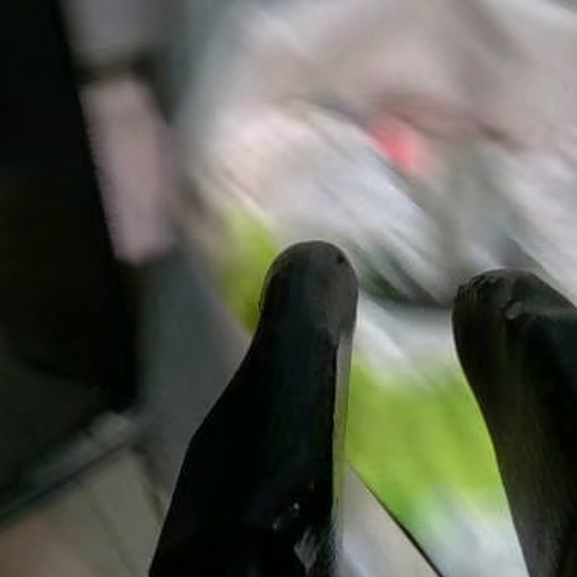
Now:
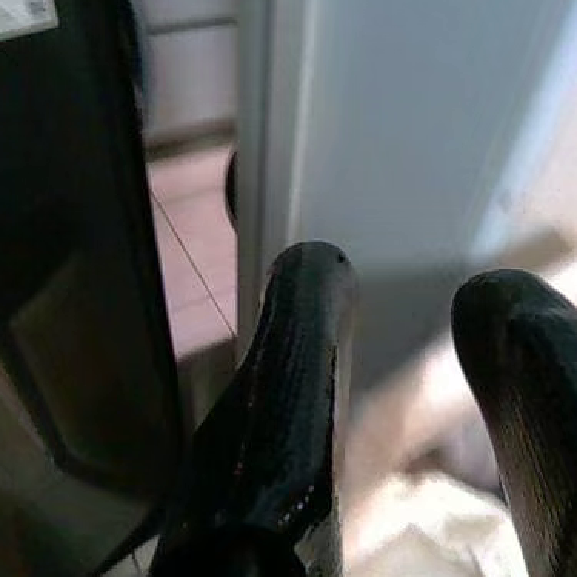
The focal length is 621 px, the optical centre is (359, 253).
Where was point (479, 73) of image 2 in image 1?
out of view
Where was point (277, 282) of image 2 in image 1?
on the gripper
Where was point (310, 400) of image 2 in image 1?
on the gripper
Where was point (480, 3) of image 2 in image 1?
out of view
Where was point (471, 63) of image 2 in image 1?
out of view
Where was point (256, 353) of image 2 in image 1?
on the gripper
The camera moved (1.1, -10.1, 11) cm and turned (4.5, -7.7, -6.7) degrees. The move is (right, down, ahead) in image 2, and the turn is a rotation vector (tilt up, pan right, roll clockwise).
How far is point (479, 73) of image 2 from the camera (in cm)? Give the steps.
Match in image 1: out of view, so can't triangulate
Estimated depth ≈ 22.8 cm
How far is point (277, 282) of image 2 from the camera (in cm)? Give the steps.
Match in image 1: it moves with the camera, so can't triangulate
Estimated depth ≈ 8.7 cm
